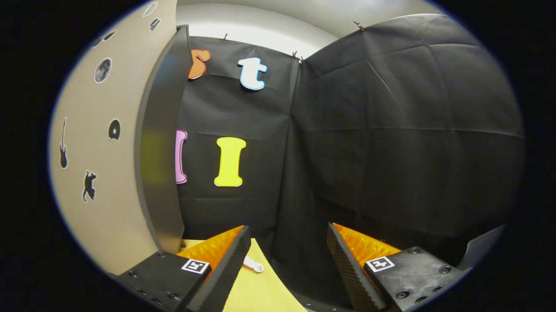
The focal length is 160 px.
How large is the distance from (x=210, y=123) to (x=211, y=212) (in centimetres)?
20.2

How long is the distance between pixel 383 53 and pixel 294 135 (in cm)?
25.9

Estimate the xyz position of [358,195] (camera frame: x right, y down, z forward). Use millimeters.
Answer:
(117, 67, 207)

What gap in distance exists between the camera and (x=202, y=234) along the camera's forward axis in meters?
0.28

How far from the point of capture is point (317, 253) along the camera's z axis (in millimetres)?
262

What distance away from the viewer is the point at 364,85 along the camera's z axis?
201mm

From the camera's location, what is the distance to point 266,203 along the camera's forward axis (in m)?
0.35

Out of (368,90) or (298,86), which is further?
(298,86)

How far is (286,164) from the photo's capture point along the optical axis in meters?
0.35

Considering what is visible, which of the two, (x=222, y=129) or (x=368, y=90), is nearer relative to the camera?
(x=368, y=90)

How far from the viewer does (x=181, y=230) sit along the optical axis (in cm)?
18.1

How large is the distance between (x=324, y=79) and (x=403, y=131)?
198 mm

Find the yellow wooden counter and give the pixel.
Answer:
(260, 301)

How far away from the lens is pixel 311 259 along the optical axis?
0.27 meters

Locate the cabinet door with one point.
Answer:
(161, 146)

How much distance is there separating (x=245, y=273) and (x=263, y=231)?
179 mm

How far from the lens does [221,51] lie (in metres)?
0.27

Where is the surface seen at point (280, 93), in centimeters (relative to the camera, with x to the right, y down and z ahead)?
(0.4, -16.3, 34.2)

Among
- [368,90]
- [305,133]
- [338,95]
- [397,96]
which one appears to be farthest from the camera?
[305,133]
